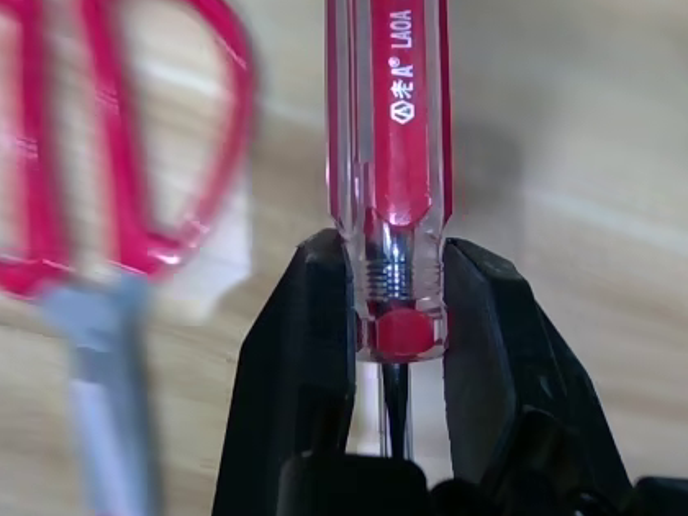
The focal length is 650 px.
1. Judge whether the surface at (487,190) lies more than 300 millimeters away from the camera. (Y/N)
N
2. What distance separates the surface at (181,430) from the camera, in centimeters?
That's 15.8 centimeters.
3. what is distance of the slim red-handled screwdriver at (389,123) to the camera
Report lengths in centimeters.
I'd estimate 11.6 centimeters.
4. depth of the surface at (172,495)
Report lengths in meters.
Roughly 0.155 meters from the viewpoint.
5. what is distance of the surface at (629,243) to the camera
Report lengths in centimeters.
Depth: 18.4 centimeters.
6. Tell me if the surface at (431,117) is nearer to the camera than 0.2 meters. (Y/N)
Y
